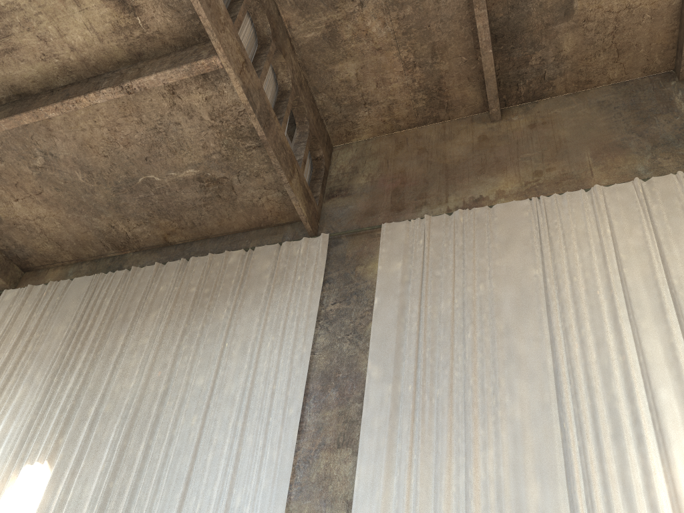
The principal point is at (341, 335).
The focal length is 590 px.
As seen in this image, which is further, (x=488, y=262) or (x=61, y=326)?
(x=61, y=326)

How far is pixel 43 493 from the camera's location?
9010mm

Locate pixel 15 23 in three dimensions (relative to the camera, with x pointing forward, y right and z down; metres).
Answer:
(8.69, -4.83, -4.62)

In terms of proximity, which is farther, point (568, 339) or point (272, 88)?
point (272, 88)

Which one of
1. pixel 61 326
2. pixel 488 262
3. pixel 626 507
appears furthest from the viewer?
pixel 61 326

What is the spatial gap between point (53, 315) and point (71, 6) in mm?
5796

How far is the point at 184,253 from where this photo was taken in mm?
11898

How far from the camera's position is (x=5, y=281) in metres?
13.0

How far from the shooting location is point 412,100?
1142 cm

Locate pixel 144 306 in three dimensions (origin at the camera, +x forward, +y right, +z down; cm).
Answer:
(1098, -369, -55)

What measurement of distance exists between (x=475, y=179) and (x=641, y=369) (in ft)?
15.4

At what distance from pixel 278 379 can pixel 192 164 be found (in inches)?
172

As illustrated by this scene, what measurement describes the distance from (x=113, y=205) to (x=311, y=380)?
5744mm

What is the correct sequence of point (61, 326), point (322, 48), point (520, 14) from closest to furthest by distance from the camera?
point (520, 14)
point (322, 48)
point (61, 326)

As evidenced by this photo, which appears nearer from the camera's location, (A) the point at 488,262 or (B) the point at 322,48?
(A) the point at 488,262

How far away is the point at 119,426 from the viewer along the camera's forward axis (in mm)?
9362

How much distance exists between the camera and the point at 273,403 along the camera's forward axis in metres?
8.70

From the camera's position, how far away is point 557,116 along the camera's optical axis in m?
10.7

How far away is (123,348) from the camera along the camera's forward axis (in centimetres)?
1052

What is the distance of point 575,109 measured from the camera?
1064 centimetres

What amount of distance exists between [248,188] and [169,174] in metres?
1.45

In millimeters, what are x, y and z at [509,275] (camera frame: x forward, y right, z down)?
(8656, 2477, -890)

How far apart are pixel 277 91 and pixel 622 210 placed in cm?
628
